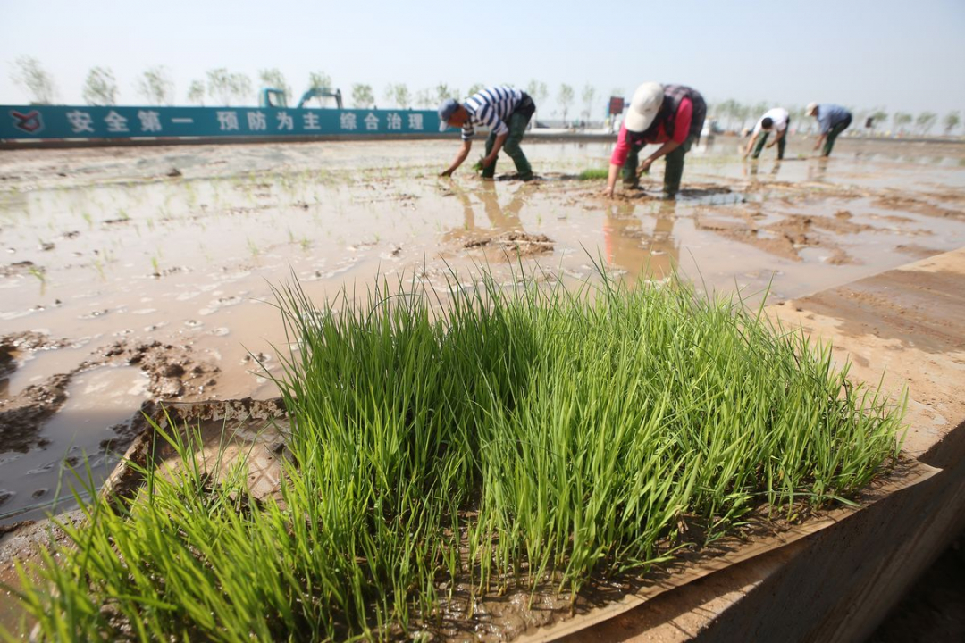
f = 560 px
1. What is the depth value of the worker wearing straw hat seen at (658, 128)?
4.903 m
